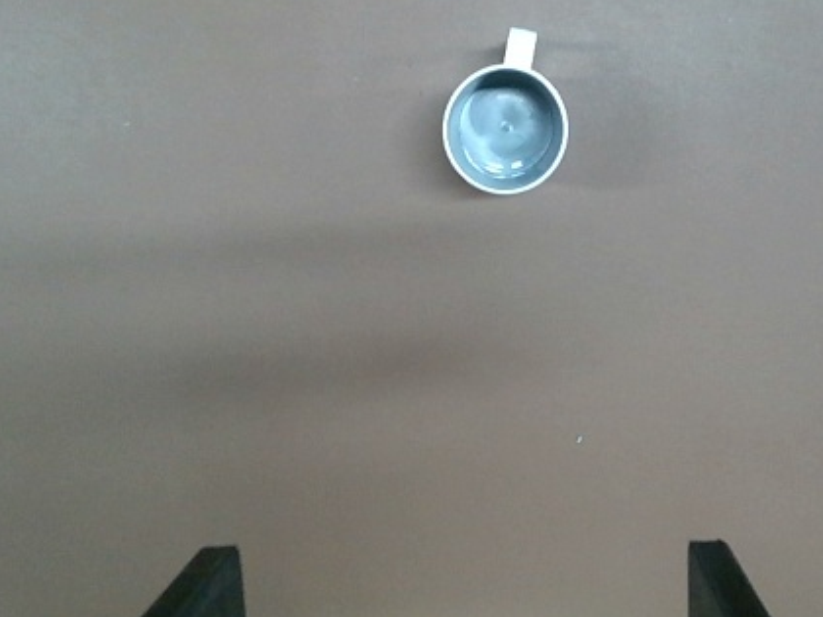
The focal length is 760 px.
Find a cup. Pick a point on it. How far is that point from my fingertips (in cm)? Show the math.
Where the fingertips would meet: pixel (468, 555), depth ≈ 16.4 cm
Cup: pixel (506, 128), depth ≈ 57.6 cm
Ahead = object depth - fingertip depth = 57.6 - 16.4 = 41.2 cm
Right of the fingertips ≈ 0.2 cm
Down from the fingertips ≈ -17.4 cm
Distance = √(ahead² + right² + down²) = √(41.2² + 0.2² + (-17.4)²) = 44.7 cm
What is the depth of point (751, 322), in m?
0.620
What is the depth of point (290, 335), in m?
0.626
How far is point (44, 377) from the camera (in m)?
0.635
